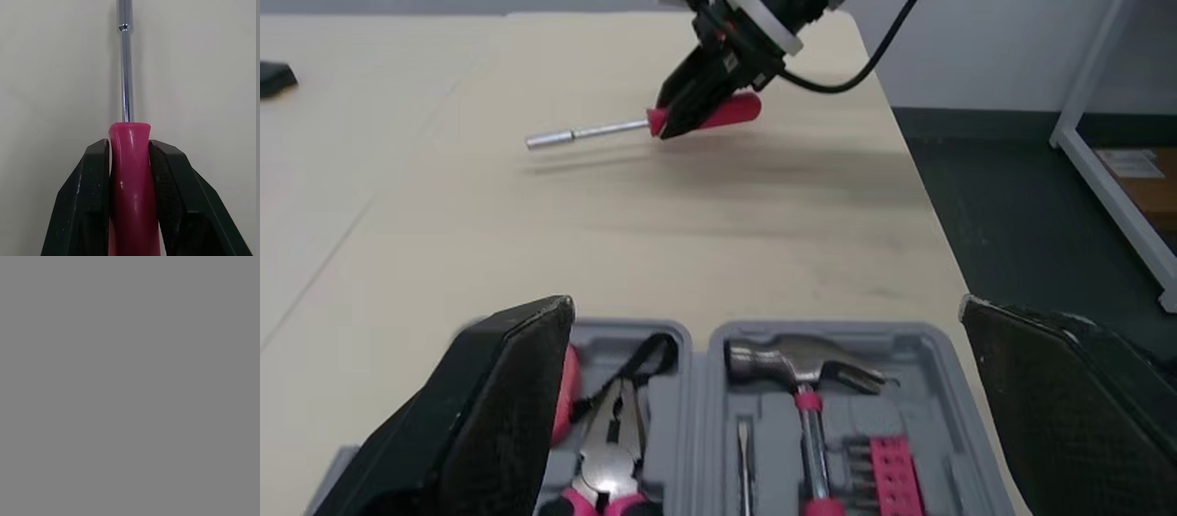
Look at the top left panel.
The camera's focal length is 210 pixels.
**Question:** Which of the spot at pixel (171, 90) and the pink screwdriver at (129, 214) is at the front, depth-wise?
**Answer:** The pink screwdriver at (129, 214).

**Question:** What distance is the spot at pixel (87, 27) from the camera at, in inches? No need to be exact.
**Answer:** 5 in.

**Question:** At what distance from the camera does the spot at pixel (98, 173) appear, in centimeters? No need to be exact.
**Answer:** 7 cm.

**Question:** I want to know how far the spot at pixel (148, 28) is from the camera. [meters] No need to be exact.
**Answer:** 0.14 m.

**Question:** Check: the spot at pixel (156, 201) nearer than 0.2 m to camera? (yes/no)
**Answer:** Yes.

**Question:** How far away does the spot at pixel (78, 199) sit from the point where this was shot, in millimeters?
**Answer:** 60 mm.

